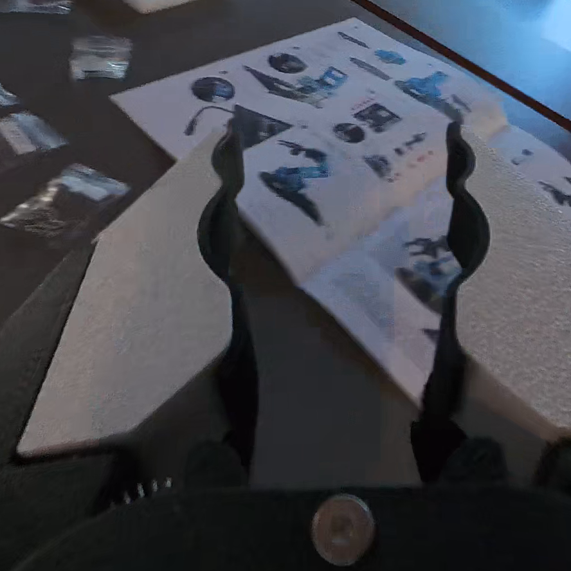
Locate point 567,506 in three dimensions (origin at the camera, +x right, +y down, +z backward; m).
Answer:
(0.029, 0.021, -0.055)

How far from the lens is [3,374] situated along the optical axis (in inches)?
3.13

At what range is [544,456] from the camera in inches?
2.60

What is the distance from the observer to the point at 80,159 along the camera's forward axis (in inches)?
13.68

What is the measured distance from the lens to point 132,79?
15.60 inches

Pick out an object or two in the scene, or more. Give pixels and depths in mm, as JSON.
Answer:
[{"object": "sheet", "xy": [337, 120], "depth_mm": 398}]

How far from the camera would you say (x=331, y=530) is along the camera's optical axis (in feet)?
0.193

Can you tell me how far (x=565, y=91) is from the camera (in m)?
0.512

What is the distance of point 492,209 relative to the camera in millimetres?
94

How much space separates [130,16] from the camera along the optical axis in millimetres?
441
